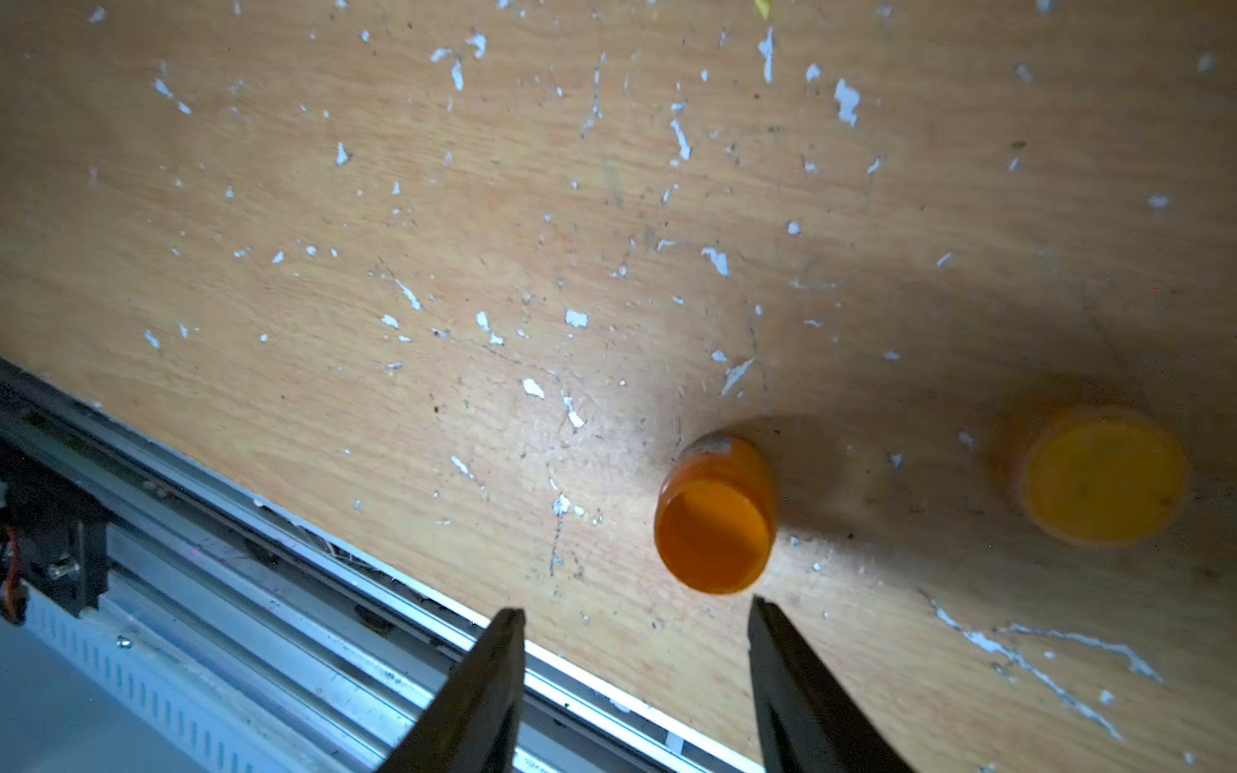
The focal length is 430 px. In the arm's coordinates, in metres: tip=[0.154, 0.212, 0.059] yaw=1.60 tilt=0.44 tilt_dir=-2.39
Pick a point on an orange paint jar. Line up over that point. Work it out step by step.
Orange paint jar: pixel (714, 529)
Spot straight below the gripper: (654, 571)
Gap right in the image ~ 0.015 m
Gap up in the image ~ 0.014 m
Image right, in the arm's axes = (cos(yaw), sin(yaw)) = (cos(1.60), sin(1.60)) = (-0.029, 1.000)
Image up, in the arm's axes = (-sin(yaw), cos(yaw)) = (-1.000, -0.029)
Move = gap right * image right + gap up * image up = 0.015 * (-0.029, 1.000) + 0.014 * (-1.000, -0.029) = (-0.014, 0.015) m
New position = tip + move = (0.154, 0.212) + (-0.014, 0.015) = (0.140, 0.227) m
Distance to move = sqrt((-0.014)**2 + 0.015**2) = 0.021 m
Lined up before moving (within 0.02 m)? 0.021 >= 0.02, so no
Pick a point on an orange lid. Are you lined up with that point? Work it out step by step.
Orange lid: pixel (1098, 483)
Spot straight below the gripper: (654, 571)
Gap right in the image ~ 0.104 m
Gap up in the image ~ 0.028 m
Image right, in the arm's axes = (cos(yaw), sin(yaw)) = (cos(1.60), sin(1.60)) = (-0.029, 1.000)
Image up, in the arm's axes = (-sin(yaw), cos(yaw)) = (-1.000, -0.029)
Move = gap right * image right + gap up * image up = 0.104 * (-0.029, 1.000) + 0.028 * (-1.000, -0.029) = (-0.031, 0.103) m
New position = tip + move = (0.154, 0.212) + (-0.031, 0.103) = (0.123, 0.315) m
Distance to move = sqrt((-0.031)**2 + 0.103**2) = 0.108 m
Lined up (within 0.02 m)? 0.108 >= 0.02, so no
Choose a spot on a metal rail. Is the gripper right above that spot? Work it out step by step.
Metal rail: pixel (268, 568)
Spot straight below the gripper: (654, 571)
Gap right in the image ~ -0.219 m
Gap up in the image ~ -0.060 m
Image right, in the arm's axes = (cos(yaw), sin(yaw)) = (cos(1.60), sin(1.60)) = (-0.029, 1.000)
Image up, in the arm's axes = (-sin(yaw), cos(yaw)) = (-1.000, -0.029)
Move = gap right * image right + gap up * image up = -0.219 * (-0.029, 1.000) + (-0.060) * (-1.000, -0.029) = (0.066, -0.217) m
New position = tip + move = (0.154, 0.212) + (0.066, -0.217) = (0.220, -0.005) m
Distance to move = sqrt(0.066**2 + (-0.217)**2) = 0.227 m
Lined up (within 0.02 m)? 0.227 >= 0.02, so no
